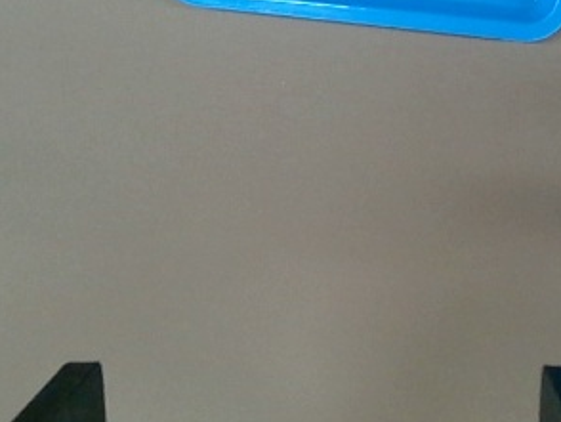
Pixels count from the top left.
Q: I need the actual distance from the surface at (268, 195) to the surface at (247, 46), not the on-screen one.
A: 13.2 cm.
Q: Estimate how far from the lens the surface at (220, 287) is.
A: 69.7 cm.
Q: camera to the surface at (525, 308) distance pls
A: 65.0 cm.
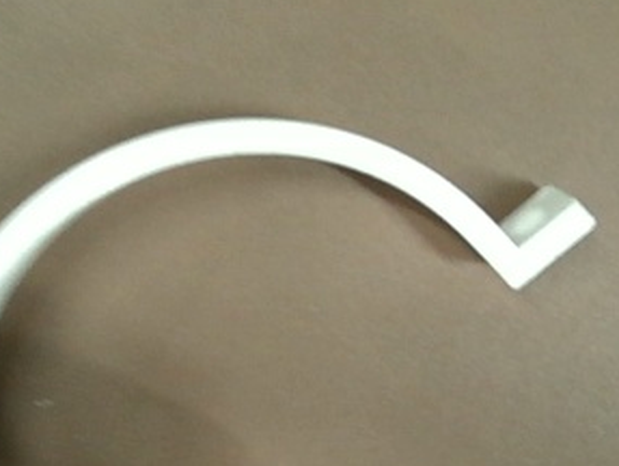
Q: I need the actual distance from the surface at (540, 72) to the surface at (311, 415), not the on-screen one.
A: 10.3 cm.
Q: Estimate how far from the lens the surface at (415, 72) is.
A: 20.9 cm.
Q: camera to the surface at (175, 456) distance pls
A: 20.9 cm.
